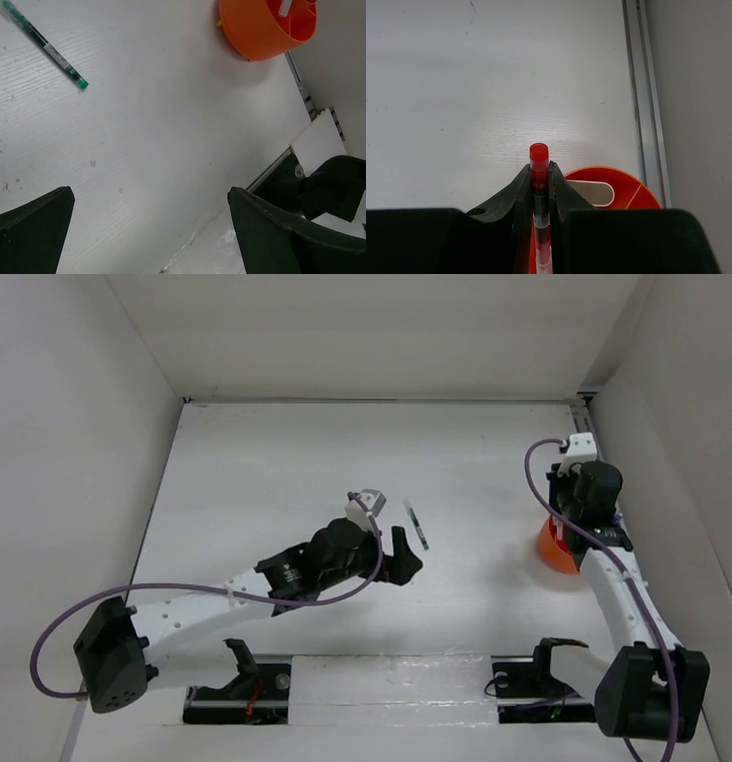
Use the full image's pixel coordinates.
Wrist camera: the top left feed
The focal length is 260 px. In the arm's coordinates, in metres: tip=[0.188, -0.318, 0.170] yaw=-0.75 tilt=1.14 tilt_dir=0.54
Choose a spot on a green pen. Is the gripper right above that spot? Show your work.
Green pen: pixel (45, 45)
Spot straight below the gripper: (78, 200)
Error right in the picture: about -0.047 m
Error up in the picture: about 0.162 m
Picture right, in the arm's axes = (cos(yaw), sin(yaw)) = (cos(-0.75), sin(-0.75)) = (0.732, -0.682)
Picture up, in the arm's axes = (-sin(yaw), cos(yaw)) = (0.682, 0.732)
Move = error right * picture right + error up * picture up = -0.047 * (0.732, -0.682) + 0.162 * (0.682, 0.732) = (0.076, 0.151) m
Goal = tip + move = (0.188, -0.318) + (0.076, 0.151) = (0.264, -0.167) m
Distance to move = sqrt(0.076^2 + 0.151^2) = 0.169 m
Lined up (within 0.02 m)? 0.169 >= 0.02, so no
